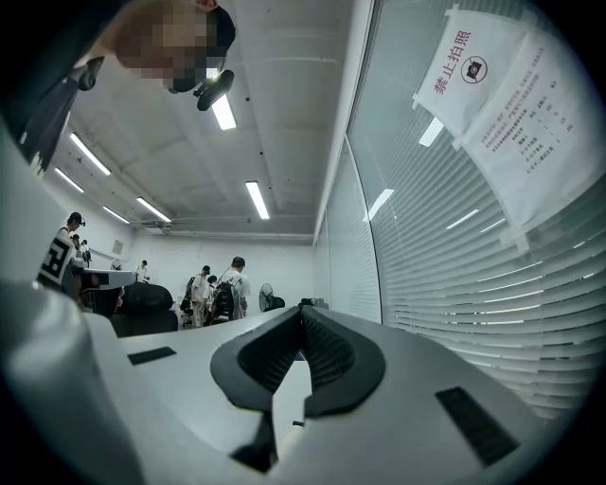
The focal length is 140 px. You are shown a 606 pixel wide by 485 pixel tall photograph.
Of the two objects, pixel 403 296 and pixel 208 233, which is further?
pixel 208 233

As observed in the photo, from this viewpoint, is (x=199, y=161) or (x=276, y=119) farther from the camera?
(x=199, y=161)

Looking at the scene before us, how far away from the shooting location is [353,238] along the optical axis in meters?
0.931

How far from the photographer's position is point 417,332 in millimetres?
318

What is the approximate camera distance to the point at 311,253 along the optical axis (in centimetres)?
440.6

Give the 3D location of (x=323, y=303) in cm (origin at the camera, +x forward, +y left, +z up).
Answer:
(210.4, -32.2, -102.9)

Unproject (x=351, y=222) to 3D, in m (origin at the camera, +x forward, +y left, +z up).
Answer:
(0.970, -0.344, 0.111)

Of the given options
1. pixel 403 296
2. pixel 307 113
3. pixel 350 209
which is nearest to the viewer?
pixel 403 296

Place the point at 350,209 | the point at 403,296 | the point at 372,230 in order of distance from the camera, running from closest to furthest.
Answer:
1. the point at 403,296
2. the point at 372,230
3. the point at 350,209

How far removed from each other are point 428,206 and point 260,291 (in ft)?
13.598

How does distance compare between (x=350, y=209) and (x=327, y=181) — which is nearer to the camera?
(x=350, y=209)

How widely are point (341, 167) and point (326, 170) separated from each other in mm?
773

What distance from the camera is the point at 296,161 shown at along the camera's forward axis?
2668mm

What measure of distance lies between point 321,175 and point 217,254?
13.206 feet

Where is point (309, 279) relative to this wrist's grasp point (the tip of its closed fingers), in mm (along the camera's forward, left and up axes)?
(4028, -197, -1197)

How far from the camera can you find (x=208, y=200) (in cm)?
396.8

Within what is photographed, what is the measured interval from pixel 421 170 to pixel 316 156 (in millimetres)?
2596

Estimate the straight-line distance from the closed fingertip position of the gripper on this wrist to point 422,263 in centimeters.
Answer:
43.0

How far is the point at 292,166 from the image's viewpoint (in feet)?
9.177

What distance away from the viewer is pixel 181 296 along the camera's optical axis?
3.495m

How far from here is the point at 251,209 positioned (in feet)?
14.724

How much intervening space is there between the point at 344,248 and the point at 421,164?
0.884 metres

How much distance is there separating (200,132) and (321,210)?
9.041ft

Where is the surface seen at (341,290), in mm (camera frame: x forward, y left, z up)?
(1181, -336, -458)

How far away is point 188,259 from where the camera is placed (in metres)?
4.186

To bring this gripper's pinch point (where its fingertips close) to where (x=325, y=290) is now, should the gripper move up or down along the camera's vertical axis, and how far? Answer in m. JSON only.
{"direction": "down", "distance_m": 0.700}

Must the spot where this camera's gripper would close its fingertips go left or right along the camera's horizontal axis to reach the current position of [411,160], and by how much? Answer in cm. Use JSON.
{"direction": "right", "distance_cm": 36.2}
